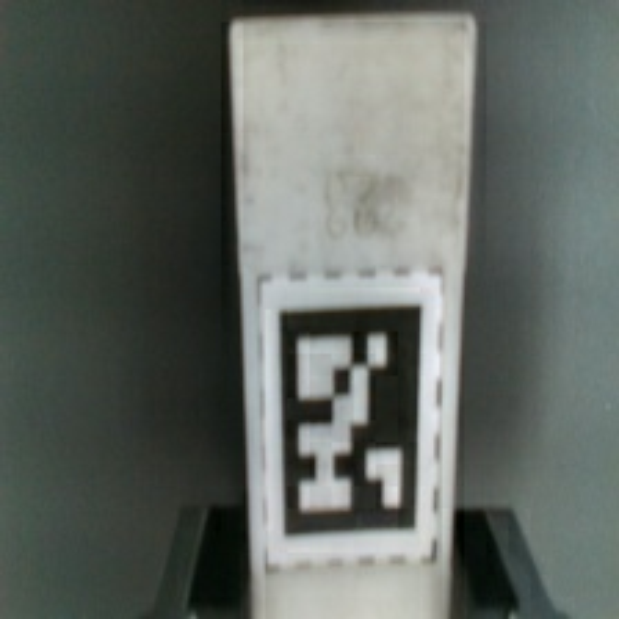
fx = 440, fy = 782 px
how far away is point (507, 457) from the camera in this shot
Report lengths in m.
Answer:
The depth is 0.103 metres.
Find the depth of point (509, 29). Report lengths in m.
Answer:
About 0.088 metres from the camera.
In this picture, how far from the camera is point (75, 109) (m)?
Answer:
The depth is 0.087 metres.
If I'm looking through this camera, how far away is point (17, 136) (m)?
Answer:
About 0.087 metres.
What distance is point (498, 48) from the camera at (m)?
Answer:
Point (498, 48) sits about 0.089 metres away.
